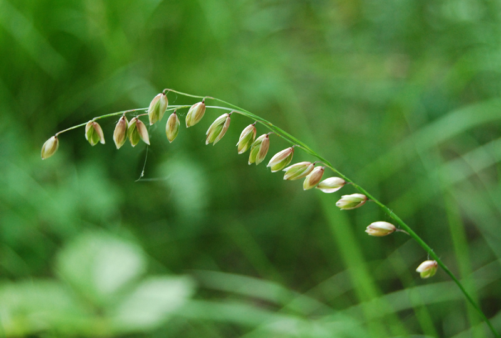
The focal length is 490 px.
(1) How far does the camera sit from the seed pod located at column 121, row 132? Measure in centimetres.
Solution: 10.3 cm
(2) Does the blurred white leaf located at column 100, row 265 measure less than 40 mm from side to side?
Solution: yes
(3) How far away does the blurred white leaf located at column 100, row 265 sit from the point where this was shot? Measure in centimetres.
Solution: 16.4 cm
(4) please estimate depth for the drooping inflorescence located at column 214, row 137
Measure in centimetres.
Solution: 10.1 cm
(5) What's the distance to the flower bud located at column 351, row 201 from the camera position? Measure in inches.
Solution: 3.6 in
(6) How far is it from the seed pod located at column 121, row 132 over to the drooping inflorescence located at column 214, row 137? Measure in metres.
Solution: 0.020 m
